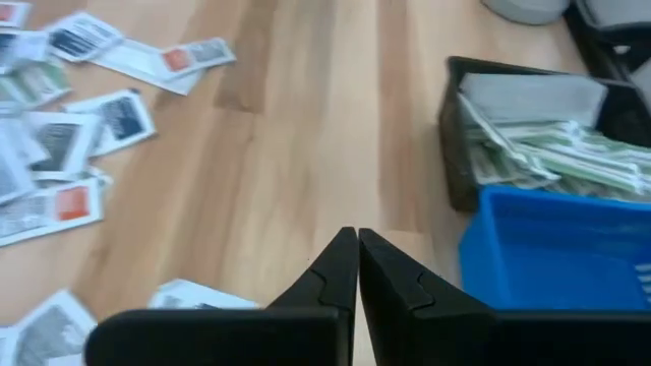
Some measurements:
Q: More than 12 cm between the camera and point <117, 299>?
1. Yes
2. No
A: 1.
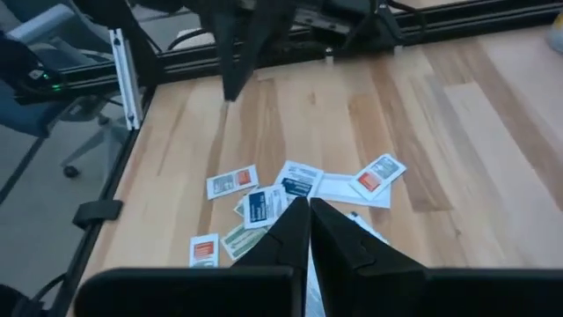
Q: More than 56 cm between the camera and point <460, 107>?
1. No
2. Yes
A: 1.
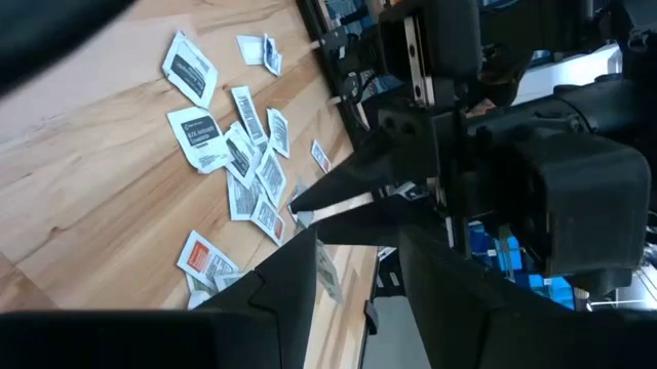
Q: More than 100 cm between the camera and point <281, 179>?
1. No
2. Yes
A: 1.
